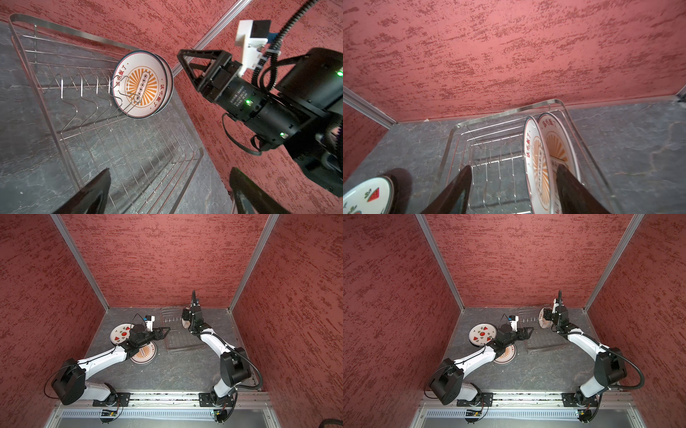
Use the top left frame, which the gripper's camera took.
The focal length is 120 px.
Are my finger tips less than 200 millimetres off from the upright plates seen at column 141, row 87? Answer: nope
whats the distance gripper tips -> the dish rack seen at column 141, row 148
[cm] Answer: 29.1
